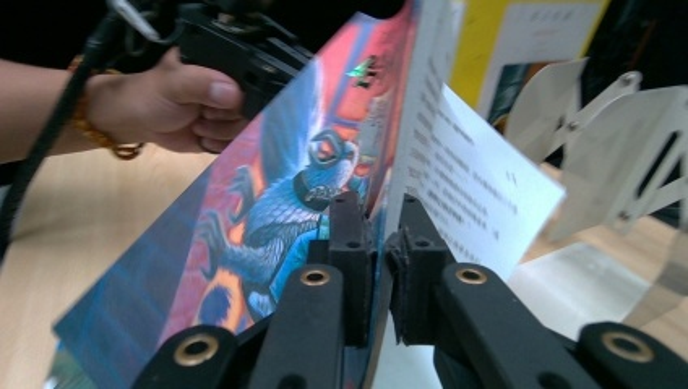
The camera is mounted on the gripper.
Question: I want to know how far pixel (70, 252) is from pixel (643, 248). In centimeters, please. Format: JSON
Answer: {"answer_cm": 53.0}

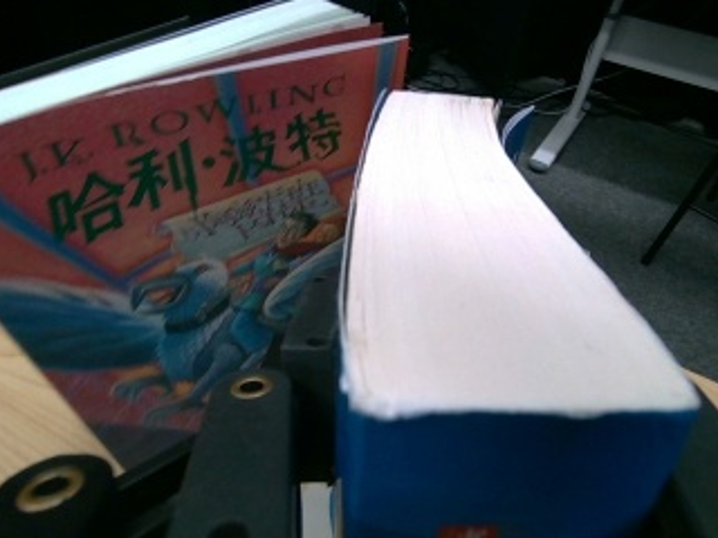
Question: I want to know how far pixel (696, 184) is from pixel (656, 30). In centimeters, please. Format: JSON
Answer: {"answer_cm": 64.6}

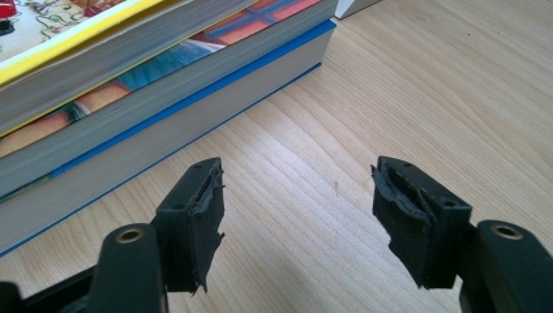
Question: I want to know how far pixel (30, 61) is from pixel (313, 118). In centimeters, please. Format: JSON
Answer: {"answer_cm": 14.2}

